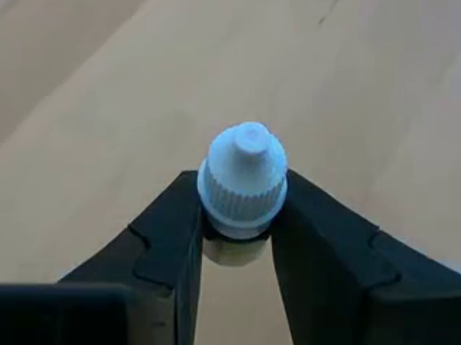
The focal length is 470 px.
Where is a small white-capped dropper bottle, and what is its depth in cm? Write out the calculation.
Location: (242, 183)
Opposite edges: (199, 193), (285, 193)
Span in the image = 285 - 199 = 86 px
True span ~ 1.7 cm
Distance from the camera = focal length * true span / span in the image = 470 * 1.7 / 86 = 9.3 cm
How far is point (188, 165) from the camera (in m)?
0.209
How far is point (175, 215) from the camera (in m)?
0.079
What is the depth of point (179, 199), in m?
0.086
